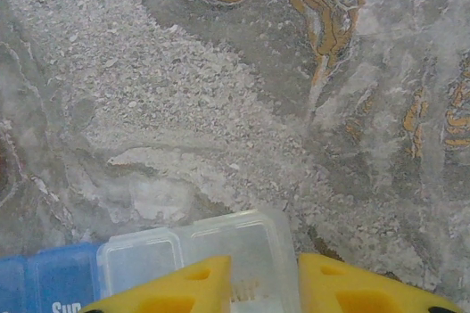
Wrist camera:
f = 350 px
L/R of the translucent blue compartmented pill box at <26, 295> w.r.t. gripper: Left.
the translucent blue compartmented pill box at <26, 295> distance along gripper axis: 1 cm.
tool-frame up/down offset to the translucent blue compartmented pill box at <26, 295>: 2 cm down.
